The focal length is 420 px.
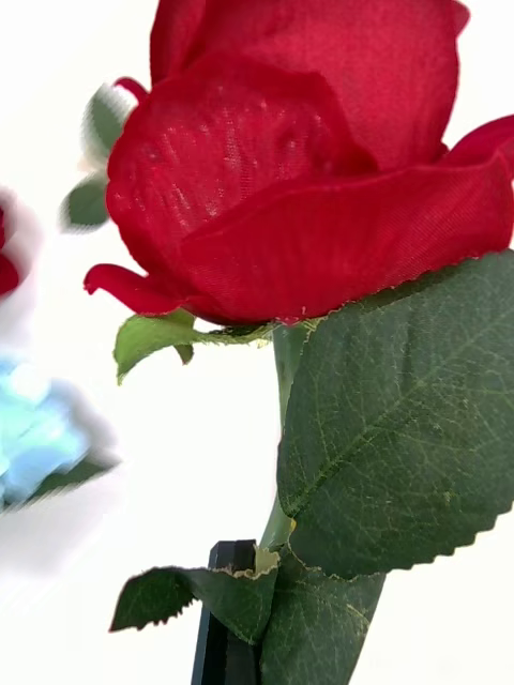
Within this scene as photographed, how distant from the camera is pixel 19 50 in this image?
286 millimetres

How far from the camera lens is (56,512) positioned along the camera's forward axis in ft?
0.945

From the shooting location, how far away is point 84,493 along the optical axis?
28.8cm

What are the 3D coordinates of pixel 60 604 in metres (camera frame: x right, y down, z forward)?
(-0.132, 0.181, 0.288)

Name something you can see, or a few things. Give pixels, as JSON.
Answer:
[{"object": "red flower", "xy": [311, 162]}]

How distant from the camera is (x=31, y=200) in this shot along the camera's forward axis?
287 mm

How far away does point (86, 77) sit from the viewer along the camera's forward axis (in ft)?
0.936

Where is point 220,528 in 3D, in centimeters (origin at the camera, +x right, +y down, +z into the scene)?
(-2.1, 12.5, 28.5)

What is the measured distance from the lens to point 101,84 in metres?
0.285

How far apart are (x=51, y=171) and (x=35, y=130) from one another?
31mm

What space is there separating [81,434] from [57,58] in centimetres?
25.9

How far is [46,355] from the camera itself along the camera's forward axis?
0.944ft

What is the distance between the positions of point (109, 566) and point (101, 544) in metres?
0.017

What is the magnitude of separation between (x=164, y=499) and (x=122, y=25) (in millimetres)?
325

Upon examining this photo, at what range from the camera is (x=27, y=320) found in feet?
0.945
